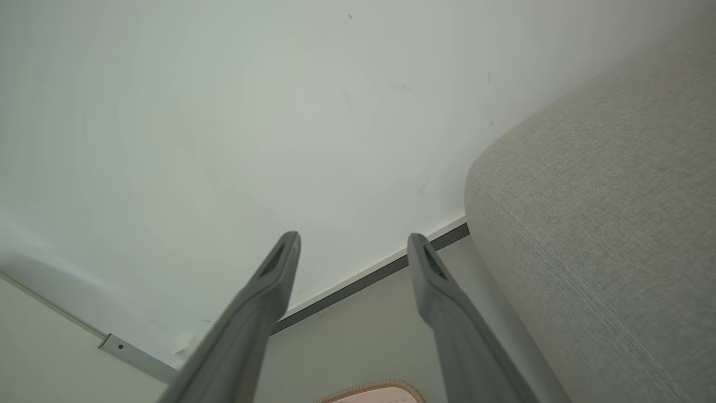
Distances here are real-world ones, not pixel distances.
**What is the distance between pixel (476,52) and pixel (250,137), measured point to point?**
Approximately 51.0 cm.

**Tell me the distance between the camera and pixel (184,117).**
58.3 cm or so.

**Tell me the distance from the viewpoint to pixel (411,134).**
Pixel (411,134) sits about 61.8 cm away.

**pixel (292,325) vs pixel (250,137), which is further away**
Probably pixel (292,325).

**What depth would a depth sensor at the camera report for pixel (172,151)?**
Around 62.1 cm.

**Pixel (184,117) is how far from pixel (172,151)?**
It's about 9.1 cm.

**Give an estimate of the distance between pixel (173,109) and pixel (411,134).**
That's roughly 52.5 cm.

